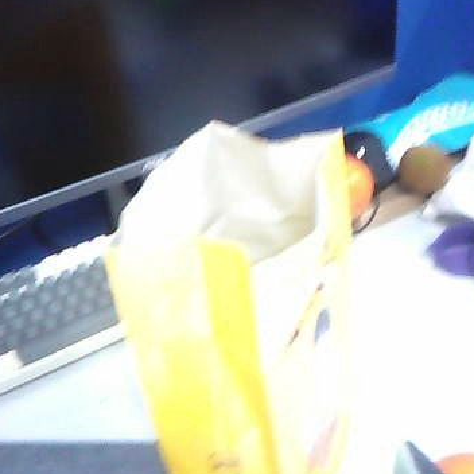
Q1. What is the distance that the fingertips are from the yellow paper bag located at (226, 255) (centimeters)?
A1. 20.3

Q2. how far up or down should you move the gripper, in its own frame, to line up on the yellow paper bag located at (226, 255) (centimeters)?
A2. 8.7 down

